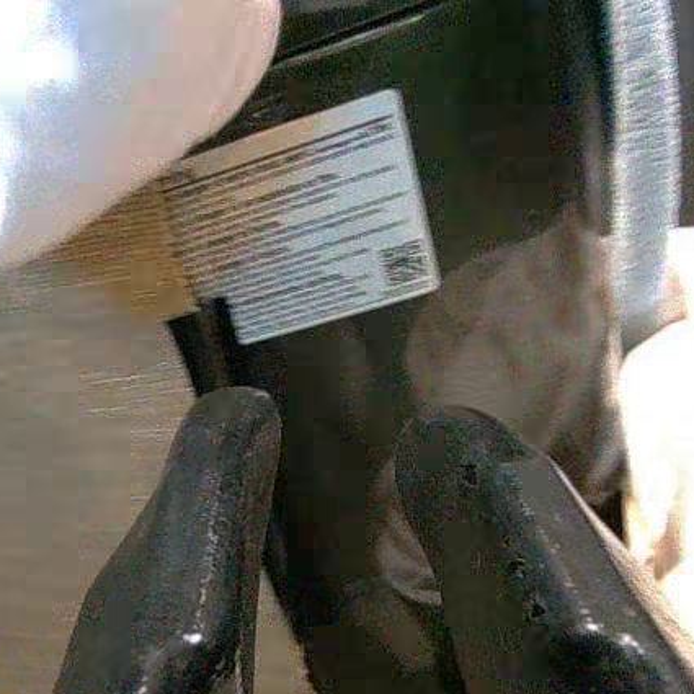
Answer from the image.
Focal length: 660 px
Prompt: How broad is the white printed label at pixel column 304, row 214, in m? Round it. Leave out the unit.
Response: 0.06

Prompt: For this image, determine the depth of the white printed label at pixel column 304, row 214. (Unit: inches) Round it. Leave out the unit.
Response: 6

